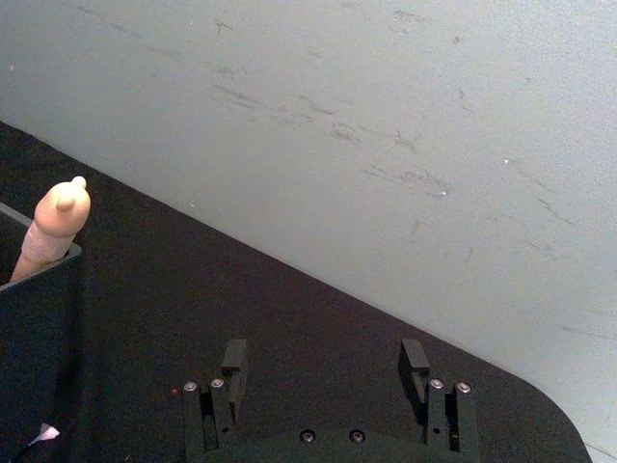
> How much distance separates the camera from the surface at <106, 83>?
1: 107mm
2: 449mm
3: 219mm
2
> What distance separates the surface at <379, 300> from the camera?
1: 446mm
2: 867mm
1
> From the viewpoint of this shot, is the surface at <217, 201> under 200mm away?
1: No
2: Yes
1
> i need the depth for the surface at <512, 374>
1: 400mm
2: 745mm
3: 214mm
1
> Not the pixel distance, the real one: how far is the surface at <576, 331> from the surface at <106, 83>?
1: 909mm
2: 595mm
2
